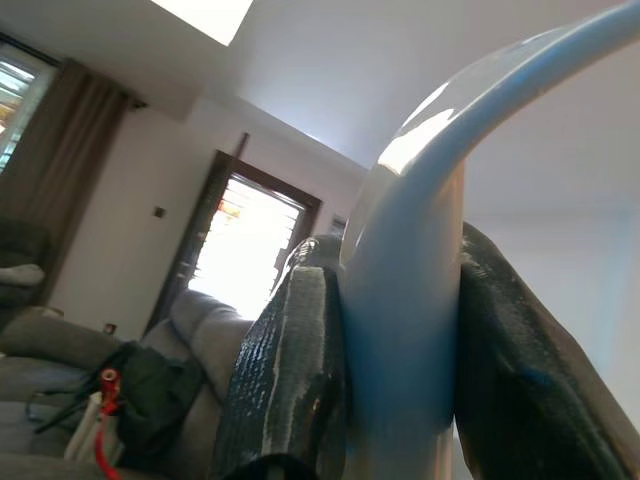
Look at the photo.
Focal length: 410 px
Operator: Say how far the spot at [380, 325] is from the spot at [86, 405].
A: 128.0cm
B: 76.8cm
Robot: A
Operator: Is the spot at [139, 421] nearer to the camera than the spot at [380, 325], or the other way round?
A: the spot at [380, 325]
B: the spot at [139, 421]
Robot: A
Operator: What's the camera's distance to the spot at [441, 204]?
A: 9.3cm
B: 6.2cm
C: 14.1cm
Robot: B
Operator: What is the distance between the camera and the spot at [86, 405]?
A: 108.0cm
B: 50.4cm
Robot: A
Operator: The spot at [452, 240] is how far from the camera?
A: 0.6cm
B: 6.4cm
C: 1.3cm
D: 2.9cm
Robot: B
